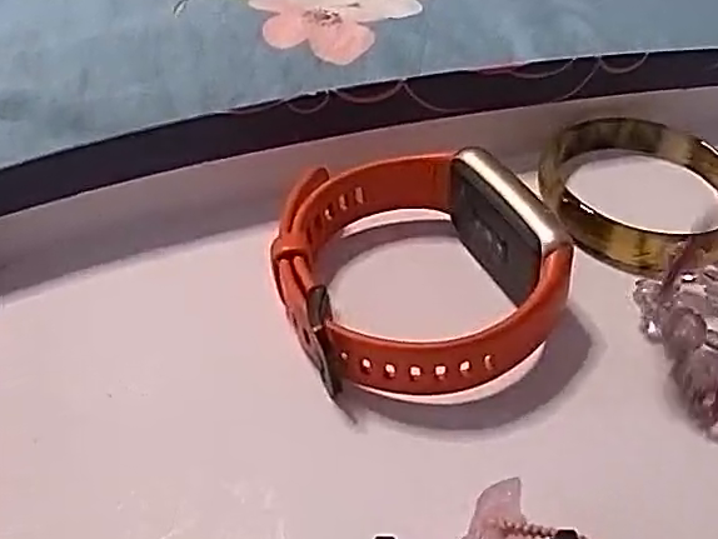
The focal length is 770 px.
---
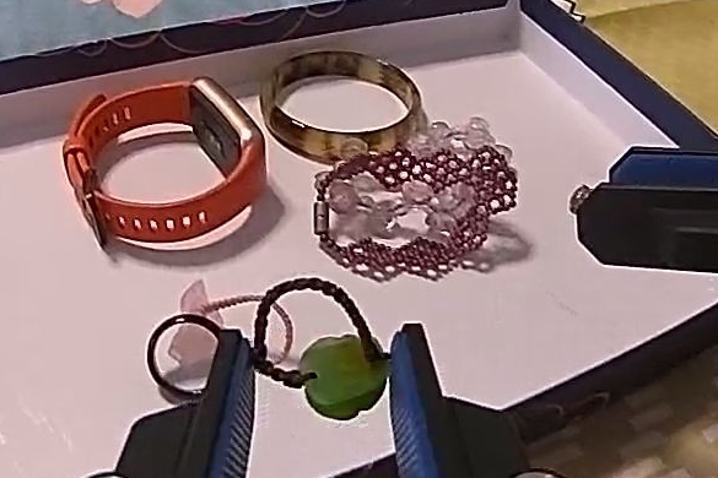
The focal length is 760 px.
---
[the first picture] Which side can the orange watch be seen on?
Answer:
right
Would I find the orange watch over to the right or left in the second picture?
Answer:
left
